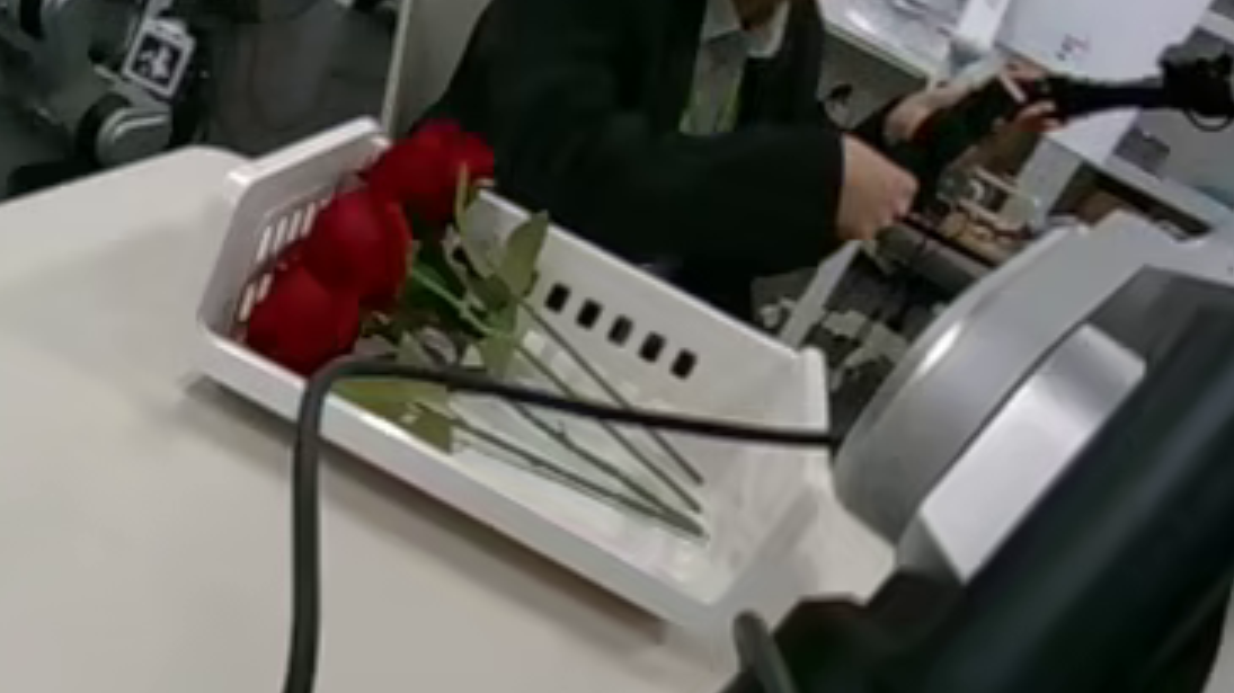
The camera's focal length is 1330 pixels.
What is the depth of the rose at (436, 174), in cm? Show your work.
Real span ~ 5.1 cm
Opposite edges: (404, 142), (459, 197)
Apparent span = sqrt((459 - 404)**2 + (197 - 142)**2) = 78 px
Distance = focal length * real span / apparent span = 1330 * 5.1 / 78 = 87.0 cm
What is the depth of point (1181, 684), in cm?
23.7
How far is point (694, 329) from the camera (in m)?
0.926
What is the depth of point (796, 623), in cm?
27.8
